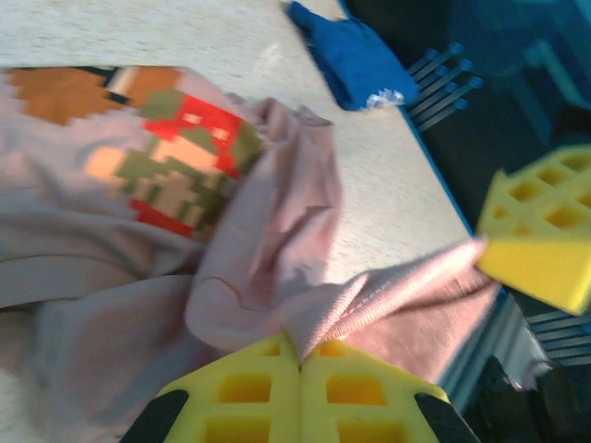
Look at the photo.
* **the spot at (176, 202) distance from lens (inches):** 8.7
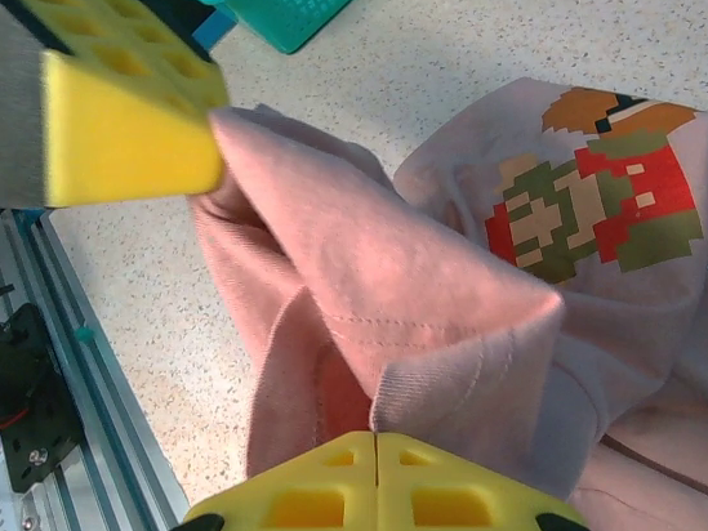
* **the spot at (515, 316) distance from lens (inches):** 4.3
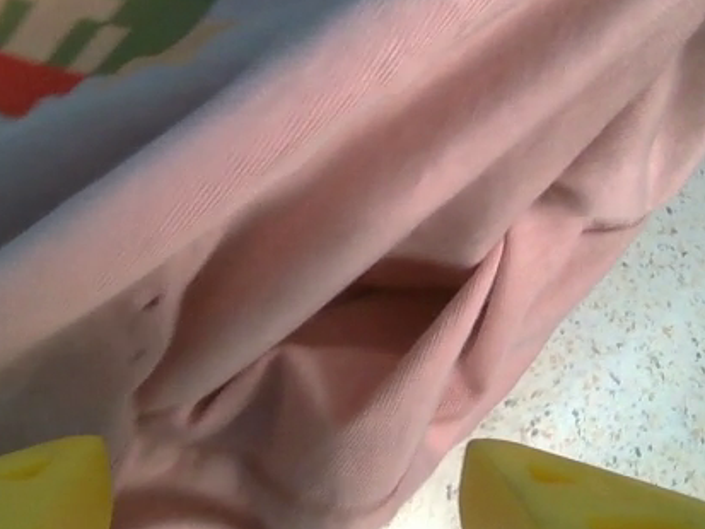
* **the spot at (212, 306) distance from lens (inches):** 5.1
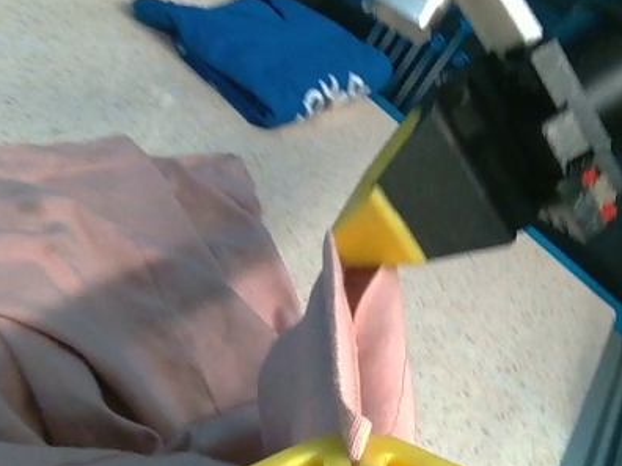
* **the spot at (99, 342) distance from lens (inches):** 10.8
